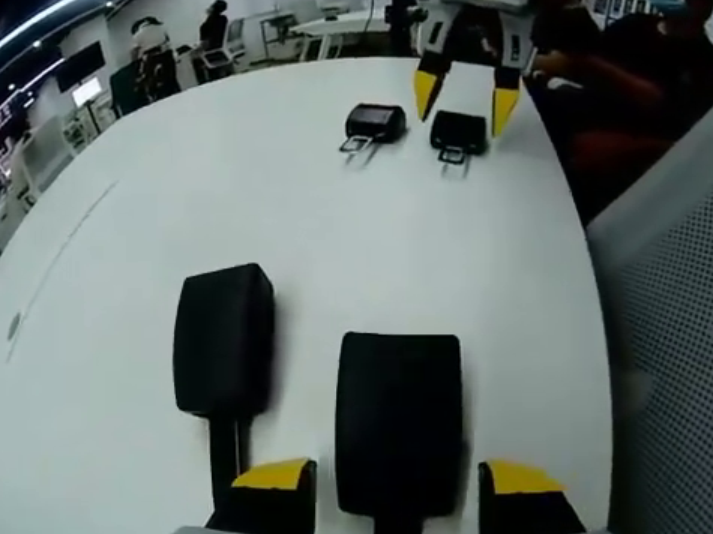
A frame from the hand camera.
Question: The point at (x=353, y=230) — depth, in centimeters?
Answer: 21.4 centimeters

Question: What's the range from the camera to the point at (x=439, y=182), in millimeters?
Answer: 240 millimeters

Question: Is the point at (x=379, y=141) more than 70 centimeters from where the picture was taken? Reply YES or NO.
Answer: NO

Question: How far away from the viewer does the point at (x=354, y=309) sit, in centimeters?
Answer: 17.4 centimeters

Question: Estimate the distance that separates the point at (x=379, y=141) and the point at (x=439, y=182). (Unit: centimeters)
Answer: 8.2 centimeters

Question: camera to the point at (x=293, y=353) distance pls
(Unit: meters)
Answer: 0.162 meters

